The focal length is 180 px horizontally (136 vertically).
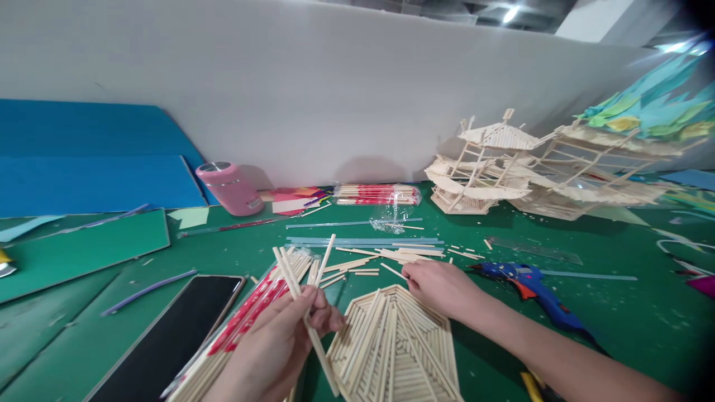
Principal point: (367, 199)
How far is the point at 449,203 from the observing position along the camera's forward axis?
0.42 meters

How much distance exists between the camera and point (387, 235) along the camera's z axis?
36.4 centimetres

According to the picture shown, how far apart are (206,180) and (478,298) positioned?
46.2 centimetres

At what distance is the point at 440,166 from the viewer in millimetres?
451

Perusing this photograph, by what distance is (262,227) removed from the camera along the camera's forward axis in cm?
36.4

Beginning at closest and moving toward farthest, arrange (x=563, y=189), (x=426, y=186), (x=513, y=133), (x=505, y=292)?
(x=505, y=292)
(x=513, y=133)
(x=563, y=189)
(x=426, y=186)

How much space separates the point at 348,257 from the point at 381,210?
0.509ft

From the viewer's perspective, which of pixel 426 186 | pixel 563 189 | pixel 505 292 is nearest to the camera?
pixel 505 292

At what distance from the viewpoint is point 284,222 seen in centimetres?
37.6

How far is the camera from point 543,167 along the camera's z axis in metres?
0.49

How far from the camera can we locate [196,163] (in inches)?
14.04

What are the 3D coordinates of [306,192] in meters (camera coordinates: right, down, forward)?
(-0.160, -0.025, 0.463)

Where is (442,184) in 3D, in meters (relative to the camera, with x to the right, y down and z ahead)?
(0.165, -0.043, 0.386)

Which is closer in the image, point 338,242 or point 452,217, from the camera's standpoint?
point 338,242

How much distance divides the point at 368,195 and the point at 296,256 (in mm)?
242

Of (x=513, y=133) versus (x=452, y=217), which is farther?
(x=452, y=217)

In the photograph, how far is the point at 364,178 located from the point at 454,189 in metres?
0.23

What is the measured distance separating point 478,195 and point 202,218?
1.922 feet

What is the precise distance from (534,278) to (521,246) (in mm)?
102

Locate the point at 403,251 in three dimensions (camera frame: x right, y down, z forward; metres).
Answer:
(0.068, 0.130, 0.331)

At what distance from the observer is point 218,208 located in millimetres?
416

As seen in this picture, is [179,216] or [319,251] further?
[179,216]

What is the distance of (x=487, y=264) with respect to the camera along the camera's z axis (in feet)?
0.96
